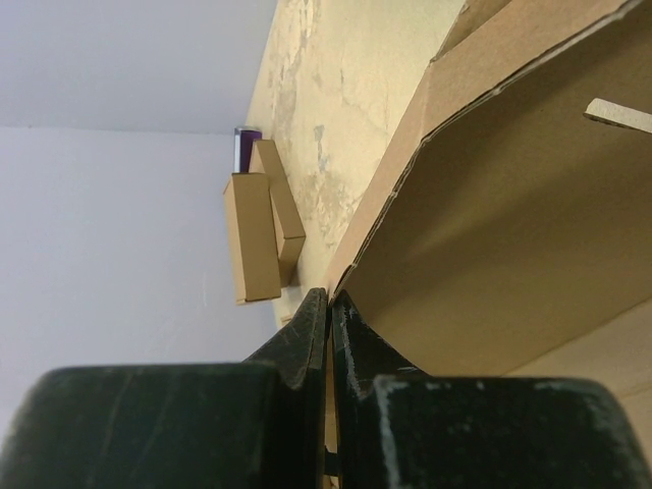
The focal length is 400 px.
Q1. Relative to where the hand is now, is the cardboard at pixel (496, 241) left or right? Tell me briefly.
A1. The cardboard at pixel (496, 241)? right.

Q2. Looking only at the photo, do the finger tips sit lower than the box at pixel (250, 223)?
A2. Yes.

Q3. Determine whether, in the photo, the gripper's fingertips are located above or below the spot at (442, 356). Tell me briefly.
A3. The gripper's fingertips appear above the spot at (442, 356) in the photo.

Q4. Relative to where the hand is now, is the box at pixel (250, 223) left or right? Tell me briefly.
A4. The box at pixel (250, 223)? left.

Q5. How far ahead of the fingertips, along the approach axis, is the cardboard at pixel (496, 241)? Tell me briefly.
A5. 12 millimeters or so.

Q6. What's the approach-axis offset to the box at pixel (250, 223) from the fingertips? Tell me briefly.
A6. 303 millimeters ahead.

